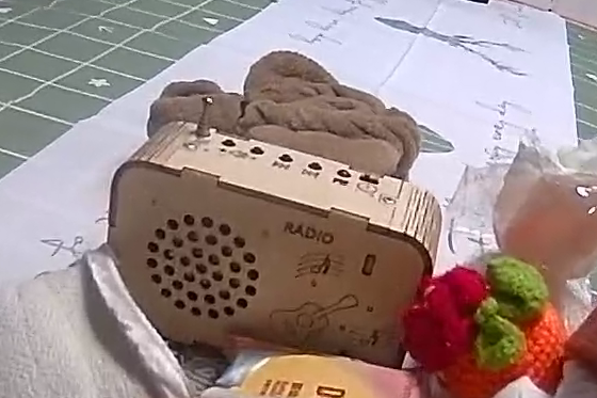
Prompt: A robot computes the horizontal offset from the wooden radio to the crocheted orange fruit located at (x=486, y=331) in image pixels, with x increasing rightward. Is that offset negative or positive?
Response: positive

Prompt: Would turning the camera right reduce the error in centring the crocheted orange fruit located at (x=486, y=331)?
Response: yes

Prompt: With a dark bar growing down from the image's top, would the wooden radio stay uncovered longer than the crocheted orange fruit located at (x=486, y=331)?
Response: no

